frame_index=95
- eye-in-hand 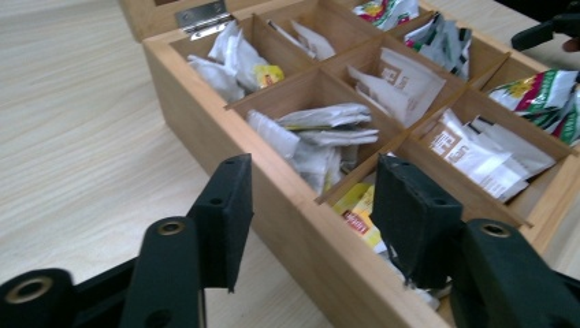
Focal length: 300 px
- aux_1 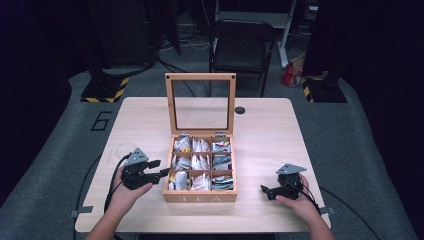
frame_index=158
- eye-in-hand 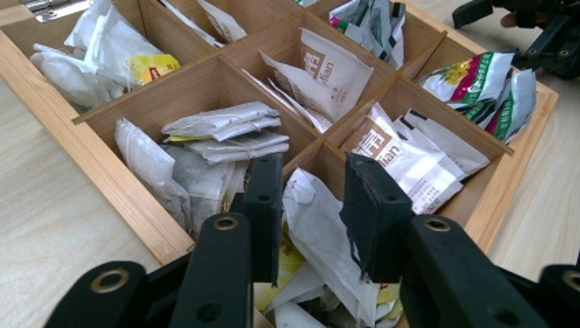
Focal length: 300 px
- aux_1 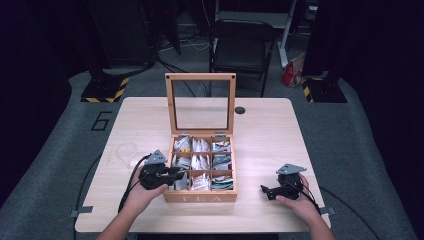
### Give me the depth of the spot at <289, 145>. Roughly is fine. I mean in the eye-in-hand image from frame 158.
0.14 m

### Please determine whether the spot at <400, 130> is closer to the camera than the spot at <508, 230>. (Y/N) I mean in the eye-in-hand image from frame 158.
Y

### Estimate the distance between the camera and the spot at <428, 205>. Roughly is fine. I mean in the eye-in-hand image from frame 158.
0.16 m

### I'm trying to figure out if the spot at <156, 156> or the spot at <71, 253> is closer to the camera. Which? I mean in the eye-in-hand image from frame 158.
the spot at <156, 156>

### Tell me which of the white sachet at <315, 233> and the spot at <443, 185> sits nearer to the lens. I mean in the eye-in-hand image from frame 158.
the white sachet at <315, 233>

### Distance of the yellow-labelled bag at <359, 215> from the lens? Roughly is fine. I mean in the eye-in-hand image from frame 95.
0.15 m

